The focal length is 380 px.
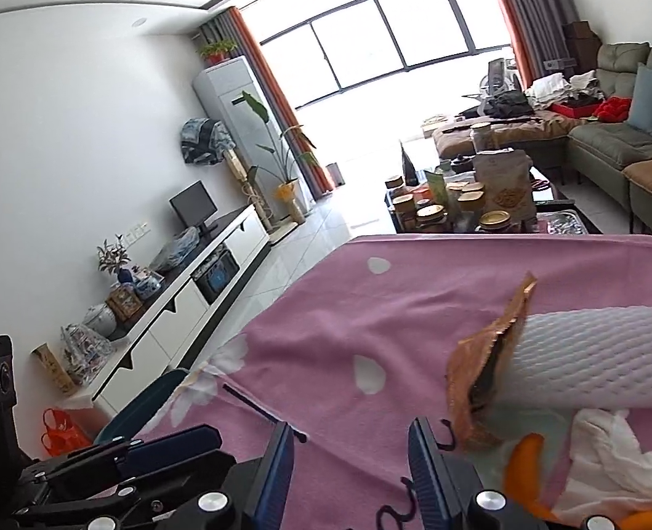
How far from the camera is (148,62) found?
2575 mm

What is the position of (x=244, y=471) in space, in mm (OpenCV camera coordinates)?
(-22, 53, 88)

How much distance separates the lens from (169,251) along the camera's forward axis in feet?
7.369

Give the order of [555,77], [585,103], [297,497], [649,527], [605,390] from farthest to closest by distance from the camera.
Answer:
[555,77], [585,103], [297,497], [605,390], [649,527]

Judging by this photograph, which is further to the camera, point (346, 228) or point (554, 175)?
point (346, 228)

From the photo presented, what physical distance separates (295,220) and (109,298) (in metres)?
1.813

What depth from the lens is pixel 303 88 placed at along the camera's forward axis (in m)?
4.510

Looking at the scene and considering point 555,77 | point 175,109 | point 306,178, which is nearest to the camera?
point 555,77

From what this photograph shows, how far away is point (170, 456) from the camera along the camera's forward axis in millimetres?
177

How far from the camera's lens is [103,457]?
0.536 feet

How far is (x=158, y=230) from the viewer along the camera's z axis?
235.9cm

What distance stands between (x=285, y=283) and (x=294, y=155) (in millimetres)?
1618

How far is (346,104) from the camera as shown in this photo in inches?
175.72

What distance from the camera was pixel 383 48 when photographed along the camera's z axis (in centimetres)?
408.1

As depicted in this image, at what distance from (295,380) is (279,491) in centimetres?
19.0

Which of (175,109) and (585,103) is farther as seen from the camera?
(175,109)

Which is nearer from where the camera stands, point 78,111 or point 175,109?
point 78,111

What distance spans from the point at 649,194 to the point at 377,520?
4.706ft

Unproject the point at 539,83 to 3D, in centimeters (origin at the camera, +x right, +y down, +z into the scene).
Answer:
(146.4, -139.1, 218.5)

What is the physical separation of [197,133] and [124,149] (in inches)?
28.23

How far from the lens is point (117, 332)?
1649 mm

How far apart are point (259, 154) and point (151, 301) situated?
1.792m

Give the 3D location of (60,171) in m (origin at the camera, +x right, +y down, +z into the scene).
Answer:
(-1.509, -0.616, 1.736)
